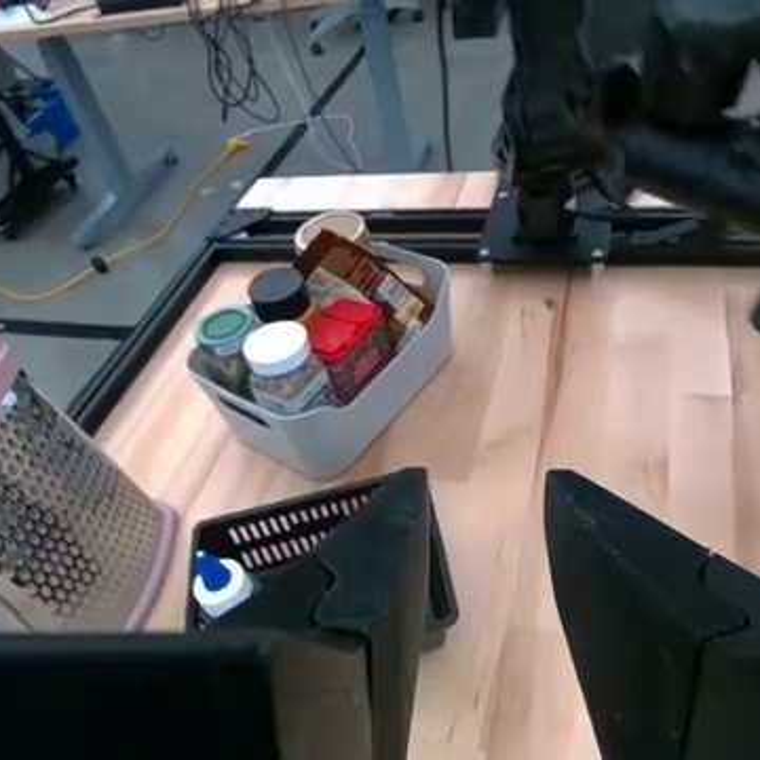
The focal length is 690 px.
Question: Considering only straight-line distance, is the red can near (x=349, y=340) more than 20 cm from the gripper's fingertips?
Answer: yes

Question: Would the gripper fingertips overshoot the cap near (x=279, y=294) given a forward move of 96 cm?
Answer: yes

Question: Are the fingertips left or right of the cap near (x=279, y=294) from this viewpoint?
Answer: right

